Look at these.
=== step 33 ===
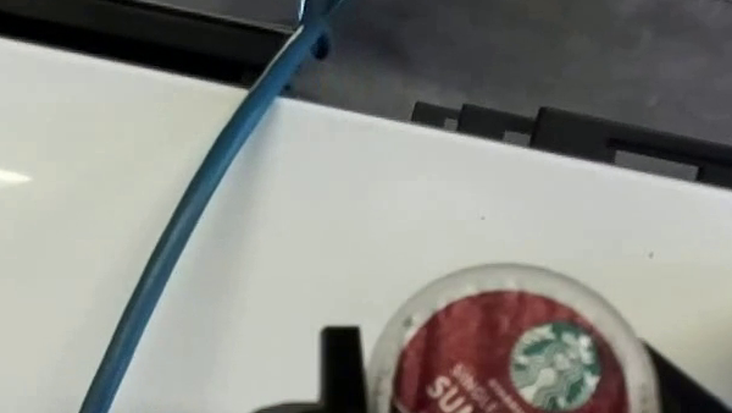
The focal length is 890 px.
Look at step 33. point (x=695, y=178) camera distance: 18.7 inches.
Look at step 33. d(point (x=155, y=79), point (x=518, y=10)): 37.7 inches.
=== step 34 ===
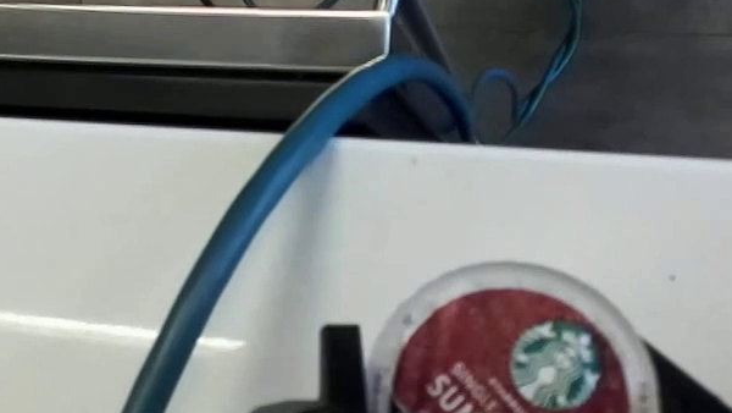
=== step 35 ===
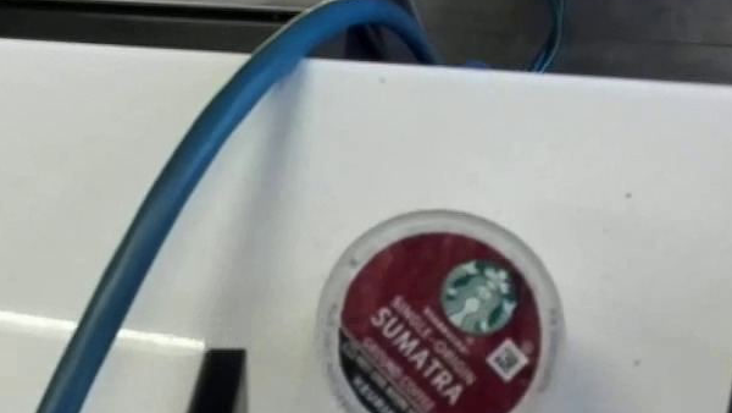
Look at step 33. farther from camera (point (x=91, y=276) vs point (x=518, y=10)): Point (x=518, y=10).
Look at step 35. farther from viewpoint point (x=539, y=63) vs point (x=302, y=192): Point (x=539, y=63).
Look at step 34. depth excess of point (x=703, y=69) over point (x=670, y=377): 36.6 inches.
